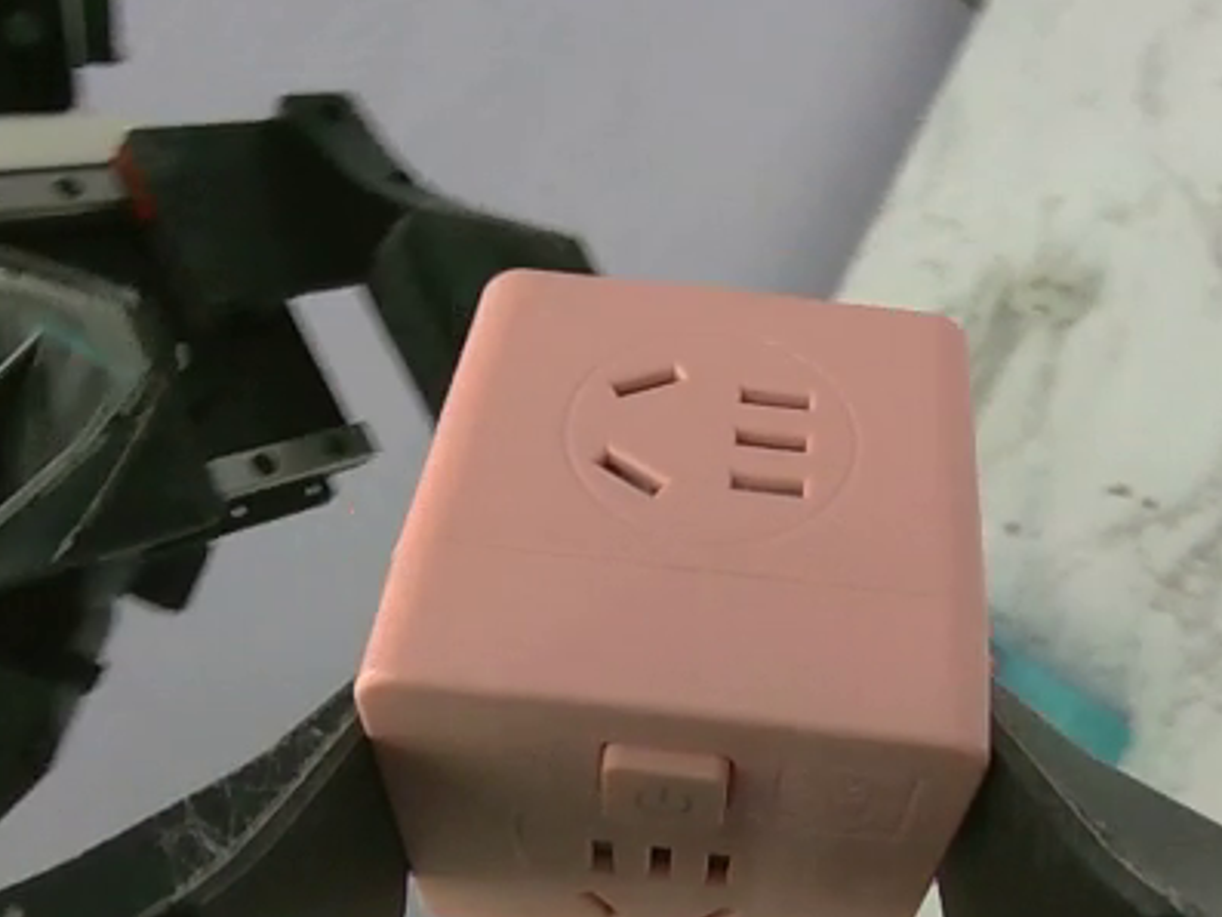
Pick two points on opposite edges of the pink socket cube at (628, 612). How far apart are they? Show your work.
Physical size ≈ 5.7 cm
Edge pixels: (390, 586), (987, 653)
Apparent size = √((987 - 390)² + (653 - 586)²) = 601 px
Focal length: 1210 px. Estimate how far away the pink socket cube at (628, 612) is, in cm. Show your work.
Depth = focal length · physical size / apparent size = 1210 · 5.7 / 601 = 11.5 cm
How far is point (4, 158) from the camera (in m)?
0.276
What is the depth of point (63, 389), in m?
0.200
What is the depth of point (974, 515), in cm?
12.4
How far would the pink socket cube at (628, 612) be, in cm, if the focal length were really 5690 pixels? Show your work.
Depth = focal length · physical size / apparent size = 5690 · 5.7 / 601 = 54.0 cm
